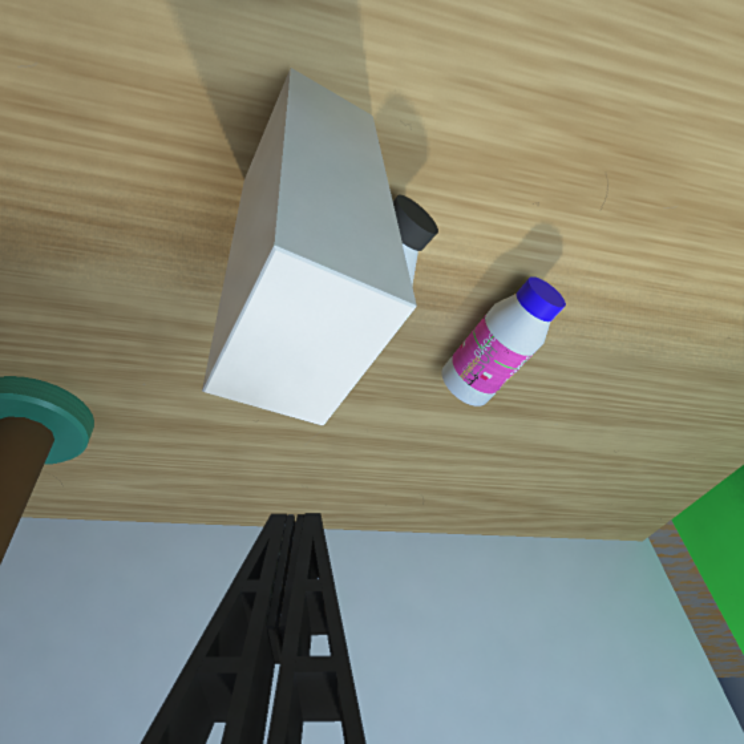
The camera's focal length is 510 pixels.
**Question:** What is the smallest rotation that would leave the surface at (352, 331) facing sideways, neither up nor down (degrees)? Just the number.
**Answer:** 90

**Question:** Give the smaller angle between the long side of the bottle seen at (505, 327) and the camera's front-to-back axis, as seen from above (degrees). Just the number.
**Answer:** 31

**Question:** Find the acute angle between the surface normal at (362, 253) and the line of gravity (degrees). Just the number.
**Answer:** 90

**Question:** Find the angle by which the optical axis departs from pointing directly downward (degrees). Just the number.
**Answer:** 46

